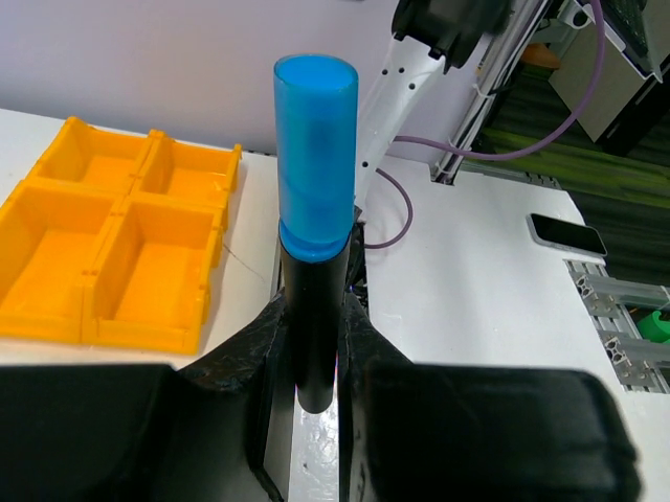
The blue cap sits 6.8cm from the camera.
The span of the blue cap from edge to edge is 1.4cm.
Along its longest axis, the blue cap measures 4.0cm.
